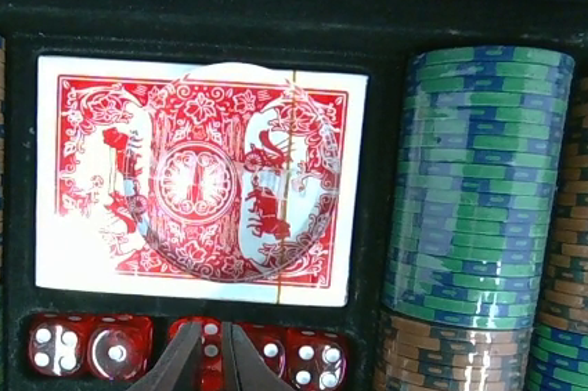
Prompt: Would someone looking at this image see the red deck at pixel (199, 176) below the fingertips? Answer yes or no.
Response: no

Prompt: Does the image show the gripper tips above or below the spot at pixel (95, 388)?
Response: above

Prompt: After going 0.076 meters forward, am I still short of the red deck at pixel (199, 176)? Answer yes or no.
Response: no

